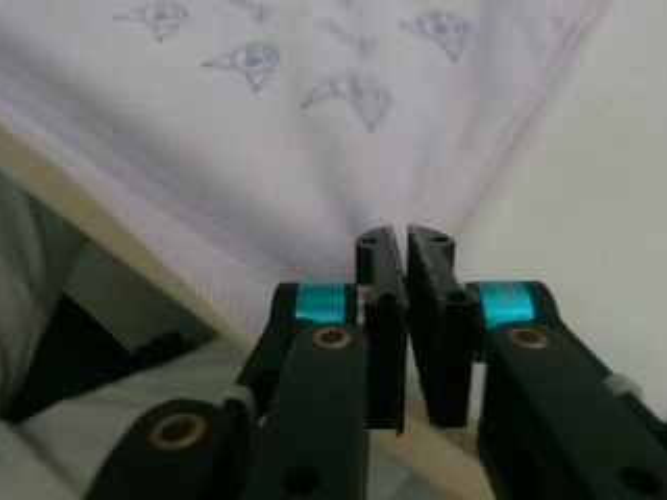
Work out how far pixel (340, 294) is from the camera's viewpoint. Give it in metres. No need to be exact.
About 0.08 m.
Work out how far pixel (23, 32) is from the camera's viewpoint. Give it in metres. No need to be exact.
About 0.18 m.
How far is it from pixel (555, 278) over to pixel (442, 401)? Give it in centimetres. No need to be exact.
About 7 cm.
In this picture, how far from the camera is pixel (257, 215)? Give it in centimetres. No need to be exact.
About 14 cm.
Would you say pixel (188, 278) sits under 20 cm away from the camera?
Yes.
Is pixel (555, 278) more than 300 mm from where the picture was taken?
No.
